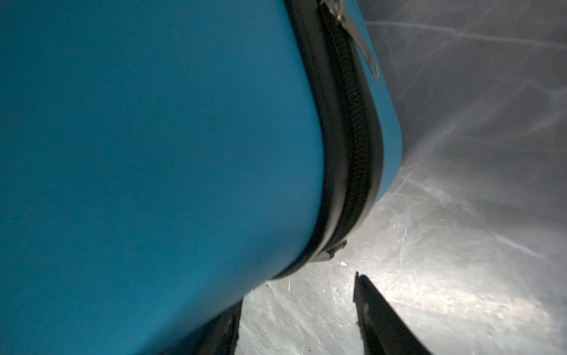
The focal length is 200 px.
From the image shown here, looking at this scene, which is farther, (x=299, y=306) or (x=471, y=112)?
(x=299, y=306)

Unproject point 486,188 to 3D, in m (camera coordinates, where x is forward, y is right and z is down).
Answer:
(0.123, 0.118, 0.010)

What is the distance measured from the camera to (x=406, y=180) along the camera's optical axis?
0.500 ft

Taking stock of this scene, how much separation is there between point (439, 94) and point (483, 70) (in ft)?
0.08

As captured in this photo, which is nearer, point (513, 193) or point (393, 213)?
point (513, 193)

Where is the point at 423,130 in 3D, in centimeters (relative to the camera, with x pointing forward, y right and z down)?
(14.4, 9.2, -2.8)

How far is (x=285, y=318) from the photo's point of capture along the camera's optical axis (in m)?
0.25

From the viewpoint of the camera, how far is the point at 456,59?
0.426 feet

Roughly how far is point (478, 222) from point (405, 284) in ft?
0.22

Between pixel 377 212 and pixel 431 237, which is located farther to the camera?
pixel 377 212

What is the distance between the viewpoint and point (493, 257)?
0.12 m

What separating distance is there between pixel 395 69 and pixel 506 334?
0.18m

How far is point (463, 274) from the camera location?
0.13 meters

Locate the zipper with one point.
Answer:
(353, 138)

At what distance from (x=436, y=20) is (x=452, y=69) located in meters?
0.04

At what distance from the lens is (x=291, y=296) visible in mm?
241

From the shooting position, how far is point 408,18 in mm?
147

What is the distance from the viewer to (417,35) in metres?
0.14
